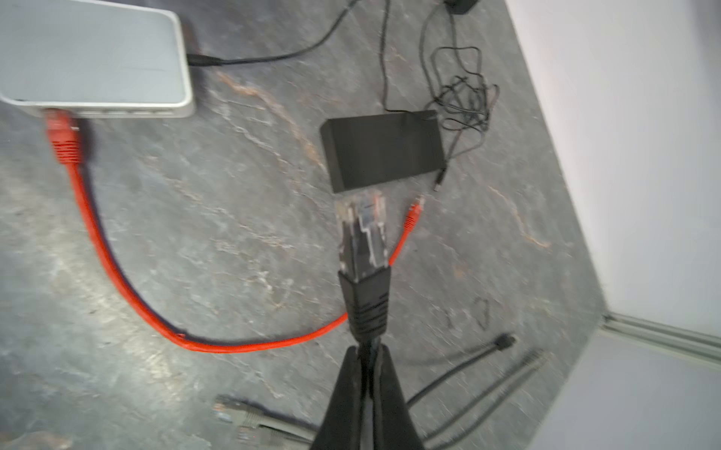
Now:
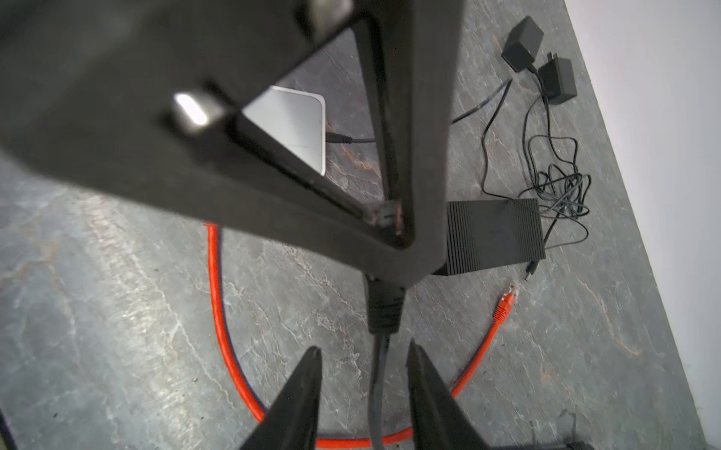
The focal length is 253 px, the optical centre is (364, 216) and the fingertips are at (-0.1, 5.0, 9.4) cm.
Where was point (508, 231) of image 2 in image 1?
[406, 145]
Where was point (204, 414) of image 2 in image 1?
[109, 340]
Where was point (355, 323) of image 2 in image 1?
[259, 245]
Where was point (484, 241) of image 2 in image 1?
[380, 155]
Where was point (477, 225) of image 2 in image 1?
[371, 140]
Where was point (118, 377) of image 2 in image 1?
[3, 318]
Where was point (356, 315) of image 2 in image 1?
[259, 238]
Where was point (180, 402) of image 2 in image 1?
[80, 332]
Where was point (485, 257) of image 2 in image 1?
[382, 170]
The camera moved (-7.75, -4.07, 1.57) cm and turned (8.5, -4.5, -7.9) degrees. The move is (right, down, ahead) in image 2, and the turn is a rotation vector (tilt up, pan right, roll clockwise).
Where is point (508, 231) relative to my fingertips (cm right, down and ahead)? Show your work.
Match in image 1: (406, 145)
Lens distortion: small
With the camera's turn undone = (406, 145) rotated by (-8.5, 4.5, 7.9) degrees = (432, 191)
Shift in x = 432 - 508 = -76 px
Pixels from centre = 432 - 364 = 68 px
Depth = (focal length × move right - pixels from centre × move ahead) / shift = (253 × (-7.75) - 68 × 1.57) / (-76) = (-1960.75 - 106.76) / (-76) = -2067.51 / (-76) = 27.2 cm
Right of the camera = (x - centre x) × depth / focal length = (508 - 364) × 27.2 / 253 = 15.5 cm
Down from the camera = (y - centre y) × depth / focal length = (231 - 216) × 27.2 / 253 = 1.6 cm
Offset = (right, down, depth) - fingertips = (15.5, 1.6, 27.2) - (-0.1, 5.0, 9.4) = (15.6, -3.4, 17.8) cm
Between the fingers? no
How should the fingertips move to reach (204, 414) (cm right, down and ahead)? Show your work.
Match in image 1: (109, 340)
Lens distortion: small
With the camera's turn undone = (109, 340) rotated by (-8.5, 4.5, 7.9) degrees = (113, 342)
Shift in x = 113 - 204 = -91 px
Pixels from centre = 113 - 364 = -251 px
Depth = (focal length × move right - pixels from centre × move ahead) / shift = (253 × (-7.75) - (-251) × 1.57) / (-91) = (-1960.75 - (-394.07)) / (-91) = -1566.68 / (-91) = 17.2 cm
Right of the camera ≈ -10.9 cm
Down from the camera ≈ 12.6 cm
Offset = (right, down, depth) - fingertips = (-10.9, 12.6, 17.2) - (-0.1, 5.0, 9.4) = (-10.8, 7.6, 7.8) cm
Between the fingers? no
